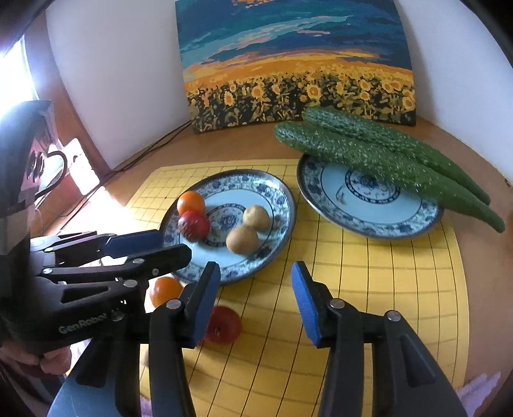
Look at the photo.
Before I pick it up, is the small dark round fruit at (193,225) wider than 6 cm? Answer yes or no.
No.
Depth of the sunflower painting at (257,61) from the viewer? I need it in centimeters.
The distance between the lens and the sunflower painting at (257,61) is 30.0 cm.
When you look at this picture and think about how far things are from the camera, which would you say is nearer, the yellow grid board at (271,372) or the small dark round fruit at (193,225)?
Between the yellow grid board at (271,372) and the small dark round fruit at (193,225), the one closer to the camera is the yellow grid board.
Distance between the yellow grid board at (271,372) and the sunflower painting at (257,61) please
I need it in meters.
The segment joining the yellow grid board at (271,372) and the sunflower painting at (257,61) has a length of 0.455 m.
